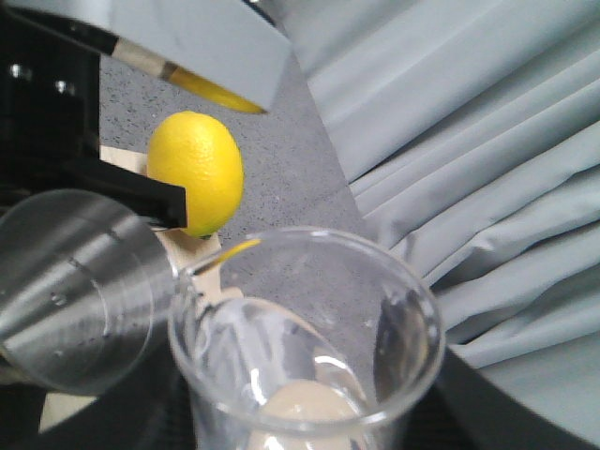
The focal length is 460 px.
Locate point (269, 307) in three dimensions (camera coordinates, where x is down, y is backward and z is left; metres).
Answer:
(0.023, -0.112, 0.008)

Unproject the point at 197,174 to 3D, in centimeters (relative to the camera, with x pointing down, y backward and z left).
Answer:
(-2.5, -28.9, 6.7)

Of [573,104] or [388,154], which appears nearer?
[573,104]

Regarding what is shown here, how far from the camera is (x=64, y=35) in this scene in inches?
3.86

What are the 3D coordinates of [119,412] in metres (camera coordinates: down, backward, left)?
(0.030, -0.071, 0.028)

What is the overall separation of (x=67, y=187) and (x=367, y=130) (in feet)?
1.841

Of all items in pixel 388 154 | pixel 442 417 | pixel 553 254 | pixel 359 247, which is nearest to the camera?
pixel 442 417

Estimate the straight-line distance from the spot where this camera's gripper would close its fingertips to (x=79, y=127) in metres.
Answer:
0.083

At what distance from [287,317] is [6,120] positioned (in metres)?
0.084

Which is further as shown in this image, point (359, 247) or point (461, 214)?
point (461, 214)

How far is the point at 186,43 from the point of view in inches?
3.85

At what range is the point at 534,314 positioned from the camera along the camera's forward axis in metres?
0.531

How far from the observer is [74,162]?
0.137 metres

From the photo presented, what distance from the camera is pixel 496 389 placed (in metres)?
0.079

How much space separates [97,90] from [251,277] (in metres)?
0.085

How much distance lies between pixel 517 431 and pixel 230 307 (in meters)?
0.062

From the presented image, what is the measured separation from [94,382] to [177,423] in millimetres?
31

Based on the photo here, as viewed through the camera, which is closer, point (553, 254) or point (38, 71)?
point (38, 71)

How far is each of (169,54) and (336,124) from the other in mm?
619

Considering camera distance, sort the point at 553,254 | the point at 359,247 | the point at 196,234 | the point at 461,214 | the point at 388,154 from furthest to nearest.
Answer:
1. the point at 388,154
2. the point at 461,214
3. the point at 553,254
4. the point at 196,234
5. the point at 359,247

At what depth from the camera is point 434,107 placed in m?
0.614

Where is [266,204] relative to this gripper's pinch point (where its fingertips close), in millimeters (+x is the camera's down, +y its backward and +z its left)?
(-43, -356, 39)

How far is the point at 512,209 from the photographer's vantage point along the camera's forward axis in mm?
529

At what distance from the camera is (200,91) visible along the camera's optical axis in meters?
0.116

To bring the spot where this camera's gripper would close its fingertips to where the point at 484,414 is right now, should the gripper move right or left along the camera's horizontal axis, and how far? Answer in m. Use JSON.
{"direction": "right", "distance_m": 0.027}

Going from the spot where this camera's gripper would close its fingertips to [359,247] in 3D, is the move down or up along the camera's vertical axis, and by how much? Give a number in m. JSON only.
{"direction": "up", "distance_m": 0.025}

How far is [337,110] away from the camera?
2.313 ft
